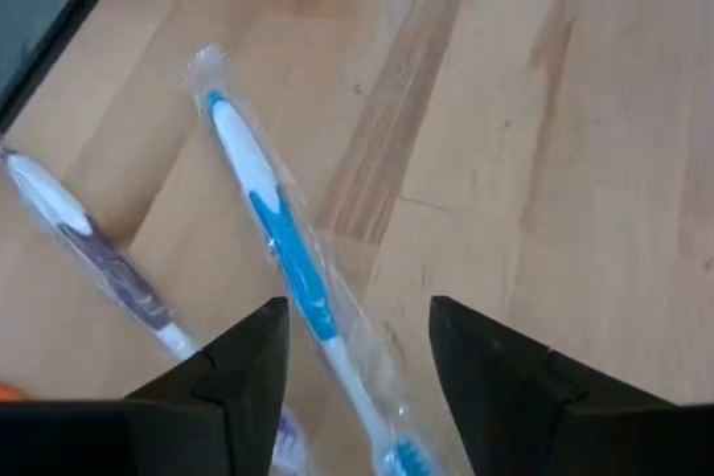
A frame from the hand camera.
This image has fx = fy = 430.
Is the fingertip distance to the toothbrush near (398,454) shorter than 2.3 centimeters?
No
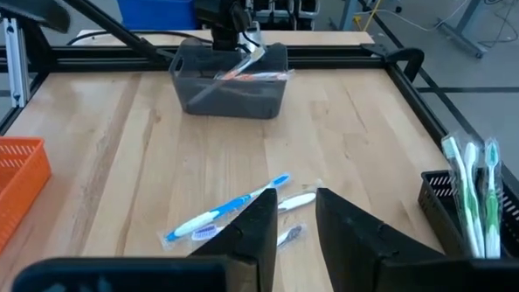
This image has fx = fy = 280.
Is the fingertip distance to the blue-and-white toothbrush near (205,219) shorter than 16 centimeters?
No
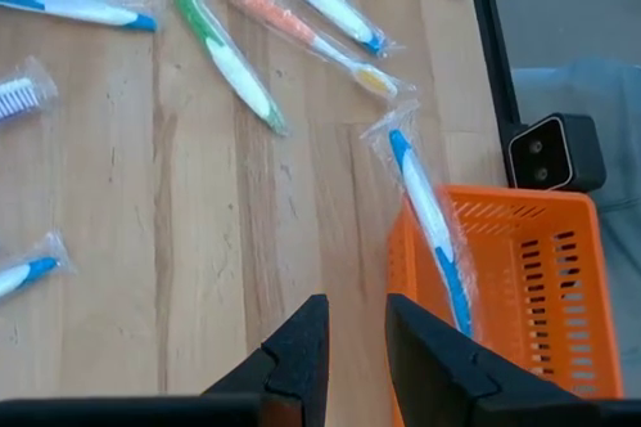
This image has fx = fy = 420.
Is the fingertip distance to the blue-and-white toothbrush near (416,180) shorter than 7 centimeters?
No
